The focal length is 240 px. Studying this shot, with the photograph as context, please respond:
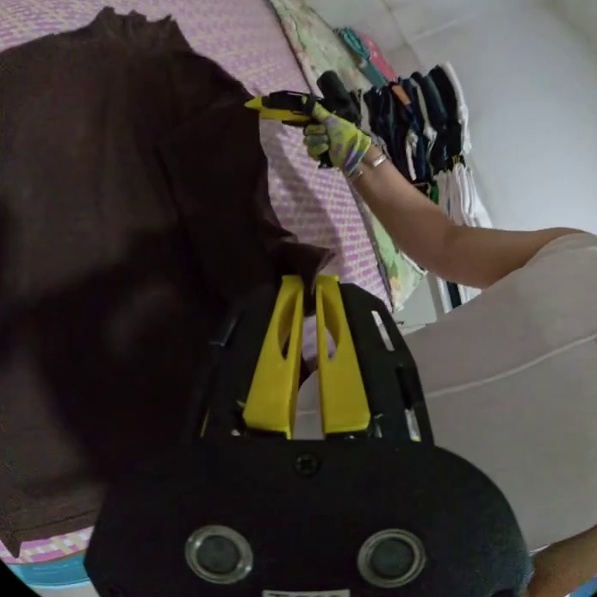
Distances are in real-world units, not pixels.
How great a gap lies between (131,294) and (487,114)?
2569 mm

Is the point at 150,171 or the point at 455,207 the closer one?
the point at 150,171

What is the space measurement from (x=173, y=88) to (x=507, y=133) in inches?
94.35

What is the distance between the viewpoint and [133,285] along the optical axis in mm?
238

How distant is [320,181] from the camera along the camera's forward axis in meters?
0.66

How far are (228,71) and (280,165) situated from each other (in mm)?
303

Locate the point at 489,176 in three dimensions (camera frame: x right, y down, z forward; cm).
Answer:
(160.5, -100.4, 146.1)

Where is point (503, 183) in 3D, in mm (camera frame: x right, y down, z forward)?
(1710, -936, 1410)

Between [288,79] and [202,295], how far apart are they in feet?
2.74

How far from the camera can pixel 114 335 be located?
0.21m

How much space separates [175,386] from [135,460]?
101 millimetres

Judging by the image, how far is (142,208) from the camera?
0.25m

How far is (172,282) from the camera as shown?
0.902ft

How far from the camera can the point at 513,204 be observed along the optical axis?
142.0 centimetres

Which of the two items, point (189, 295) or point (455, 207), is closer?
point (189, 295)

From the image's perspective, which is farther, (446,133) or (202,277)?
(446,133)

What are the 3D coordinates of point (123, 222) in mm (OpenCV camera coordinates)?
(-206, -83, 233)

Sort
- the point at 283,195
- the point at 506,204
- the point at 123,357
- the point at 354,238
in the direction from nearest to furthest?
the point at 123,357
the point at 283,195
the point at 354,238
the point at 506,204

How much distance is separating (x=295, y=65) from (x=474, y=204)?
0.91 metres

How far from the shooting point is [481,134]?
1.36 metres

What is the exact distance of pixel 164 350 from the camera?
25.8 cm

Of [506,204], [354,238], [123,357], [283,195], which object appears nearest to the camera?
[123,357]

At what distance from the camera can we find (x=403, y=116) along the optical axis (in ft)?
2.40
